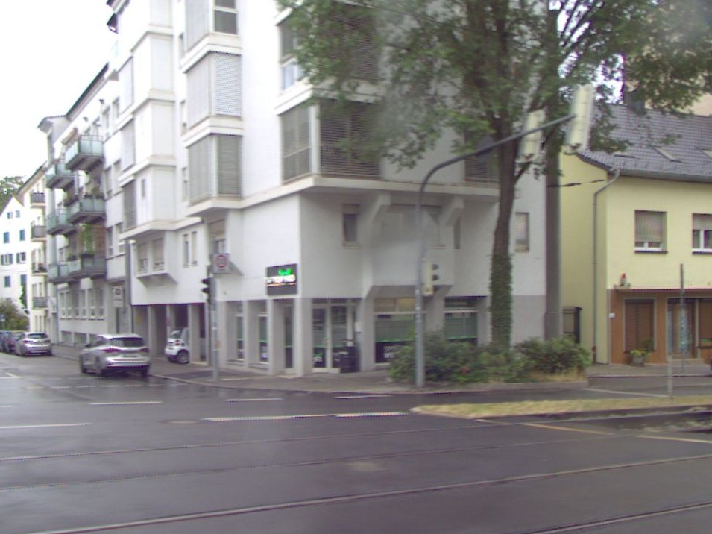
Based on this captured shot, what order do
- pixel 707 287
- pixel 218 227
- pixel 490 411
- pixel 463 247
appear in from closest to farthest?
pixel 490 411, pixel 218 227, pixel 463 247, pixel 707 287

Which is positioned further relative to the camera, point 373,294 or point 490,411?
point 373,294

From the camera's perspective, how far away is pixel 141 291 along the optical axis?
1403 inches

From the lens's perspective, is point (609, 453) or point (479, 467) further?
point (609, 453)

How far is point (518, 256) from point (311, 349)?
327 inches

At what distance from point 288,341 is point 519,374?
753cm

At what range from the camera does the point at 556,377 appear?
21.2 meters

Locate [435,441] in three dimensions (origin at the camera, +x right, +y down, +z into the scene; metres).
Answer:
(0.95, 2.07, 9.18)

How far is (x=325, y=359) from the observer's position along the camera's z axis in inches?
953

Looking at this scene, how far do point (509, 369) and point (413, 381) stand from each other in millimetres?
2971

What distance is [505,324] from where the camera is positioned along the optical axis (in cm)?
2183

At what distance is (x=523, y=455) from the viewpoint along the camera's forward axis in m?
8.52

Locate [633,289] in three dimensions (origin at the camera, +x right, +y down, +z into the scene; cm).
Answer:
(1059, 88, 3040)

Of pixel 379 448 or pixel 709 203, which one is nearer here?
pixel 379 448

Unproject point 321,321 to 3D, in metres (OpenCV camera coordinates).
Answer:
(-1.16, 1.73, 24.25)

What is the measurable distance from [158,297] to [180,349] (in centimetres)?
368

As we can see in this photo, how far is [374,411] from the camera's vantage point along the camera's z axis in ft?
40.4

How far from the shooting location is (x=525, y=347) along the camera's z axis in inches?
868

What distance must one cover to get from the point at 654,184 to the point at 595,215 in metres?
3.28

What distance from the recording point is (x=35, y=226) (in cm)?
5887

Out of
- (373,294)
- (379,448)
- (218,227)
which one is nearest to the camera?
(379,448)

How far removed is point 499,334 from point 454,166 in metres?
5.68

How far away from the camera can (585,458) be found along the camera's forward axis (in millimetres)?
8395
